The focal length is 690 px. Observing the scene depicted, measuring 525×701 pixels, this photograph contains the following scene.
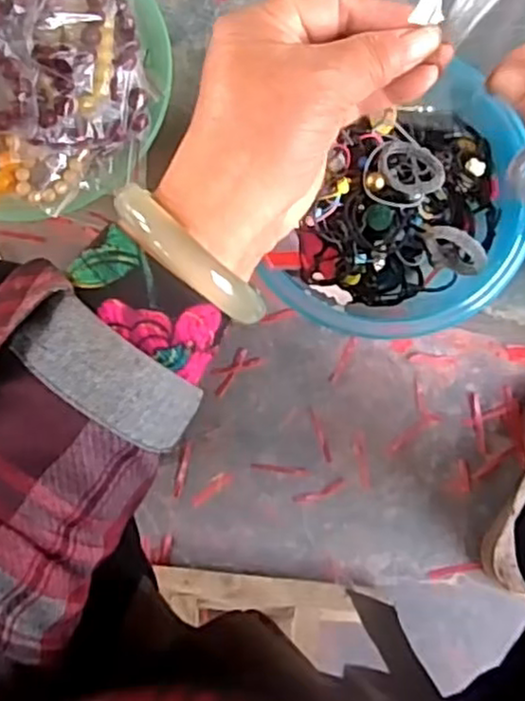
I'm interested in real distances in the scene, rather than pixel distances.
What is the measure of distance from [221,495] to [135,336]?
56.7 centimetres

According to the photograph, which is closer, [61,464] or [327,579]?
[61,464]

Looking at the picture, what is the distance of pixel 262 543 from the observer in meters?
0.798

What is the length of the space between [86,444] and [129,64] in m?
0.340

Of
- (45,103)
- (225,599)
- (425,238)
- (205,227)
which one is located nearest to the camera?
(205,227)

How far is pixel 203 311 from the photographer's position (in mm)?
256

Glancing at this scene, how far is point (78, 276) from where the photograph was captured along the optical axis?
0.834 feet

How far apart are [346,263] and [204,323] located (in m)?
0.312

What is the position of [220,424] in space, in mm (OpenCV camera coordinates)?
(-49, 75, 792)

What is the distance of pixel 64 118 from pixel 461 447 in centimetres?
54.3

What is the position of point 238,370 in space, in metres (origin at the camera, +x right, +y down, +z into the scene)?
(-0.029, 0.017, 0.786)

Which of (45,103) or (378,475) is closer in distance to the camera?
(45,103)

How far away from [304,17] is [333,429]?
58.6 cm

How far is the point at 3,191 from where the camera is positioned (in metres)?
0.515

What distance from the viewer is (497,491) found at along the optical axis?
79.2 centimetres

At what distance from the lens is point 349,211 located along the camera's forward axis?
539 mm

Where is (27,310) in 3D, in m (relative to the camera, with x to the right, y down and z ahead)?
(-0.085, -0.015, 0.246)

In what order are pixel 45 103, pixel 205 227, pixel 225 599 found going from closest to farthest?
pixel 205 227
pixel 45 103
pixel 225 599

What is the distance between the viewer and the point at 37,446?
0.822 feet

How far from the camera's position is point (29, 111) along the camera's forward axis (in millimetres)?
445

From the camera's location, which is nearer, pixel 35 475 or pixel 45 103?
pixel 35 475

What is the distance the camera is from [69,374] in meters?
0.247

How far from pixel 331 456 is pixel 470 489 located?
0.484ft
